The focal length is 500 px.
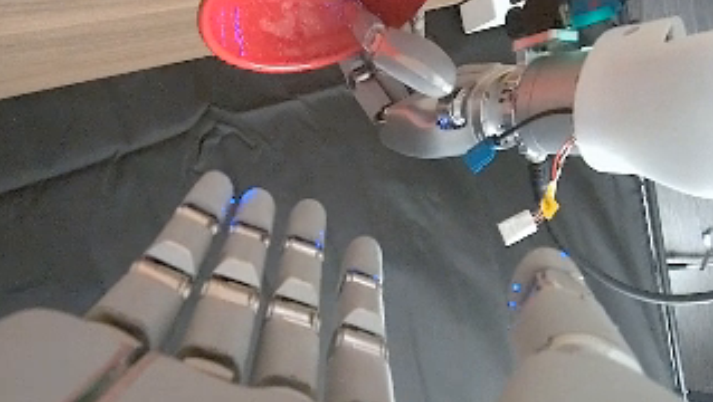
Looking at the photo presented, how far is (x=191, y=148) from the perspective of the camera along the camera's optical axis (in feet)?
2.00

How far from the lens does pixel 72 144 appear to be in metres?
0.54

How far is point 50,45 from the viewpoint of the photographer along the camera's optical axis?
0.43m

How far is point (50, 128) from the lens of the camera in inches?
21.04

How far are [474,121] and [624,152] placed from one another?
0.11 meters

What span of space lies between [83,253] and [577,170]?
847mm

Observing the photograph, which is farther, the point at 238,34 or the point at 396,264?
the point at 396,264

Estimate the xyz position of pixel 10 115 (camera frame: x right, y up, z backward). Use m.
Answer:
(-0.363, 0.081, -0.517)

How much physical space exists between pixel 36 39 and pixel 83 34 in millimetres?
38

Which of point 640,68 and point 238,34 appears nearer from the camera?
point 640,68

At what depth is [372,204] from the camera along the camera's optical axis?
73.5 cm

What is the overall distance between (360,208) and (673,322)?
80.3 cm

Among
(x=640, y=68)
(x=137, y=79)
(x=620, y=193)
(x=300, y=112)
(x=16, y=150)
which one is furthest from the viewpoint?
(x=620, y=193)

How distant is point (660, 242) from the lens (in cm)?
108.0

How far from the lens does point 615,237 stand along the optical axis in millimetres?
1014

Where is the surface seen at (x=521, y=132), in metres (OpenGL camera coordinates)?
(0.105, 0.038, -0.336)

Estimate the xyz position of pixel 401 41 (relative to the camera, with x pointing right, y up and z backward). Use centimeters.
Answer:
(2.9, 9.8, -36.2)

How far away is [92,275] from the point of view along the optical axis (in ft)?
1.77

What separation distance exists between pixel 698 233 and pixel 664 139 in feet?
6.62

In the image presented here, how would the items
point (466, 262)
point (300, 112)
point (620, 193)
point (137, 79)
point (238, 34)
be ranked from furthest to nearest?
point (620, 193)
point (466, 262)
point (300, 112)
point (137, 79)
point (238, 34)

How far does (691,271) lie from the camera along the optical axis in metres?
1.95

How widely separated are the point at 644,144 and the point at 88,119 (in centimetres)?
53.3

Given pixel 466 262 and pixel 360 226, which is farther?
pixel 466 262
